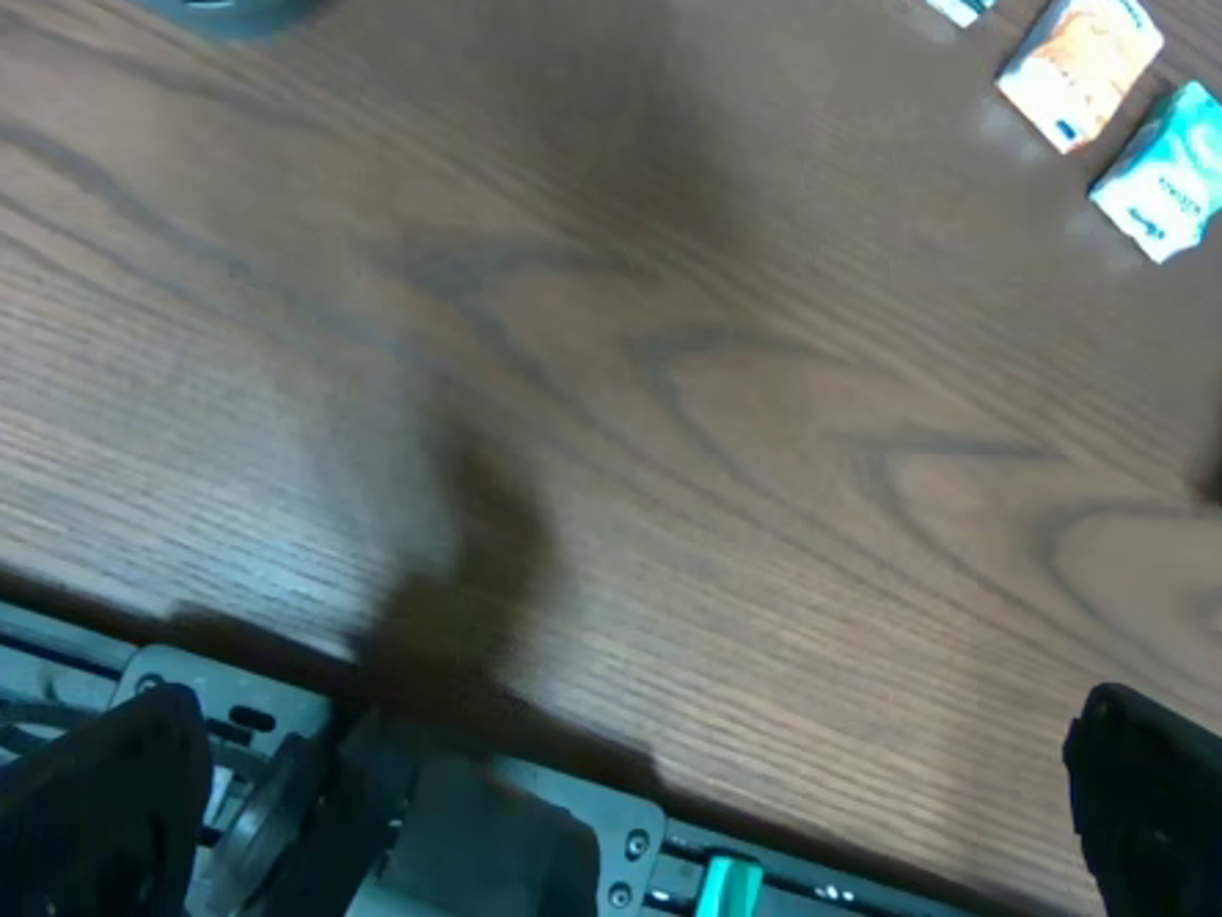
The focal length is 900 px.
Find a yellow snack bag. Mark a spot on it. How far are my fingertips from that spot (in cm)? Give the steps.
Where the fingertips would meet: pixel (621, 740), depth ≈ 9.5 cm
Yellow snack bag: pixel (1085, 53), depth ≈ 42.4 cm
Forward = object depth − fingertip depth = 42.4 − 9.5 = 32.9 cm
Right of the fingertips ≈ 21.9 cm
Down from the fingertips ≈ -21.1 cm
Distance = √(forward² + right² + down²) = √(32.9² + 21.9² + (-21.1)²) = 44.8 cm
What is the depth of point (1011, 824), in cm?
40.5
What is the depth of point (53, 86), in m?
0.329
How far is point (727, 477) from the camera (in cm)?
38.4
